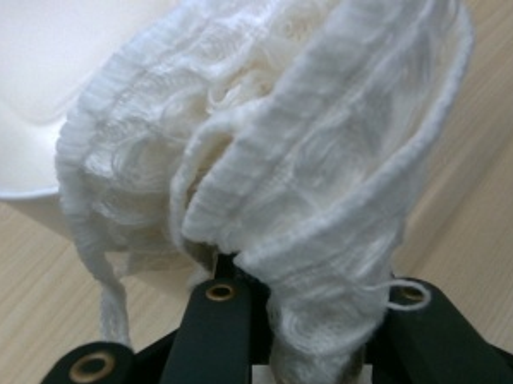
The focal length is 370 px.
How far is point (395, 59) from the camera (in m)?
0.057
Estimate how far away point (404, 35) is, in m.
0.056
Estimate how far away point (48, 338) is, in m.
0.221
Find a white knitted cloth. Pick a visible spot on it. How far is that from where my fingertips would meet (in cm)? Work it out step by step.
Where the fingertips would meet: pixel (296, 230), depth ≈ 11.4 cm
White knitted cloth: pixel (249, 131), depth ≈ 6.2 cm
Forward = object depth - fingertip depth = 6.2 - 11.4 = -5.2 cm
Right of the fingertips ≈ -1.2 cm
Down from the fingertips ≈ -2.0 cm
Total distance = √(forward² + right² + down²) = √((-5.2)² + (-1.2)² + (-2.0)²) = 5.7 cm
